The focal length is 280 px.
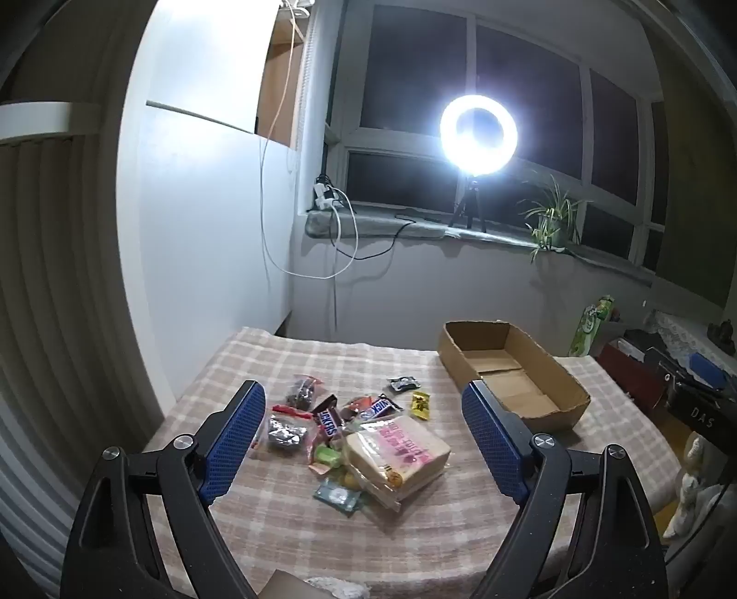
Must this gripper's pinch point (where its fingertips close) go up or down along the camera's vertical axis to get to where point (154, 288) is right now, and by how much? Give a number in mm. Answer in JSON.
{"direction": "up", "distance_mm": 56}

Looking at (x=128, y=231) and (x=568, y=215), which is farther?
(x=568, y=215)

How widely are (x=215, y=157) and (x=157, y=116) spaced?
0.497ft

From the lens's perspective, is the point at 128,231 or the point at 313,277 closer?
the point at 128,231

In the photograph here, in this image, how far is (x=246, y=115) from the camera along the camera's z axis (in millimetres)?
402

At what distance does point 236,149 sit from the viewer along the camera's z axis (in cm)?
40.7

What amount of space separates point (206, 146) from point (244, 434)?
1.334 feet

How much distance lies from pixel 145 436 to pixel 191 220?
1.082 ft

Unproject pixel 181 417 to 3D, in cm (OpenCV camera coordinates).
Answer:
(-23.6, 14.4, 29.2)

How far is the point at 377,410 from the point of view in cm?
33.9

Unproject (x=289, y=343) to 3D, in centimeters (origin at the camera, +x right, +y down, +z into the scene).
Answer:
(-13.2, 6.6, 49.3)

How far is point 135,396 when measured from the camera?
10.72 inches

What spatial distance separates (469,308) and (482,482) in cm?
69.8

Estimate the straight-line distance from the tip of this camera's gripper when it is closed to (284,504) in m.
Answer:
0.195

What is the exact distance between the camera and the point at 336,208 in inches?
33.47

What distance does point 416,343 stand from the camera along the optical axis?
944 mm

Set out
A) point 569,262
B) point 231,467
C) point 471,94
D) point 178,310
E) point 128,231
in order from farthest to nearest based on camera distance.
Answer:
point 471,94, point 569,262, point 178,310, point 128,231, point 231,467

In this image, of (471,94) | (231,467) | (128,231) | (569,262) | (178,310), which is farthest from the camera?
(471,94)

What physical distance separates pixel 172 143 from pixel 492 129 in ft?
2.968

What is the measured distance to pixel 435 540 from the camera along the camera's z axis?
0.189 m

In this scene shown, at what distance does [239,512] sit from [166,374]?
20.8 cm

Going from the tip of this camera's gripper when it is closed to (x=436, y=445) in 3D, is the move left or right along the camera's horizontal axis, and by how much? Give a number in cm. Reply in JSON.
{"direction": "right", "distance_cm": 8.0}

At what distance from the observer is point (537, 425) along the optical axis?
276 millimetres

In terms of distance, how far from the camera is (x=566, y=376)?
357mm

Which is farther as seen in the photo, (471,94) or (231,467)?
(471,94)

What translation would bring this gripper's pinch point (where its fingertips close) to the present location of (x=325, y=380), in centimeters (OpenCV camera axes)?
(-5.7, 7.7, 28.2)

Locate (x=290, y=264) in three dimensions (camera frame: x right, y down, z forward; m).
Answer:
(-0.225, -0.131, 0.854)
